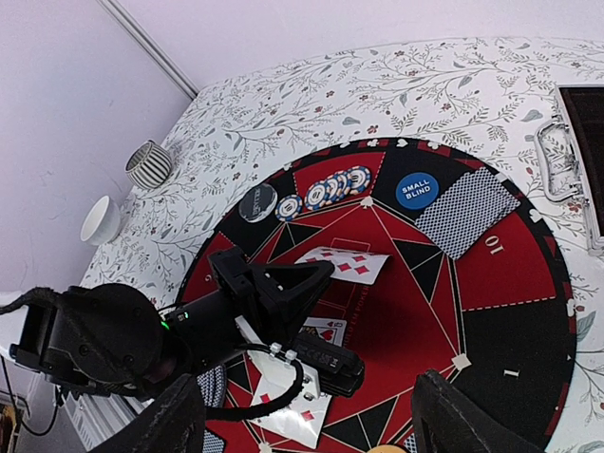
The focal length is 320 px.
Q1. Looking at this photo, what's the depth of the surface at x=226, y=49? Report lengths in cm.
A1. It's about 70.3 cm away.

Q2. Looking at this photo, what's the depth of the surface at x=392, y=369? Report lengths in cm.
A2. It's about 25.8 cm away.

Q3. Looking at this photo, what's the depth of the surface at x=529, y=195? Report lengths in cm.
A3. It's about 27.0 cm away.

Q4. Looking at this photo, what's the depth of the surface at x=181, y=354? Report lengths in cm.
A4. It's about 20.5 cm away.

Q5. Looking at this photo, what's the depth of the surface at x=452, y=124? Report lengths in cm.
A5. It's about 36.1 cm away.

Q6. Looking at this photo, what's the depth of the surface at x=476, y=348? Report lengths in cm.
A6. It's about 23.1 cm away.

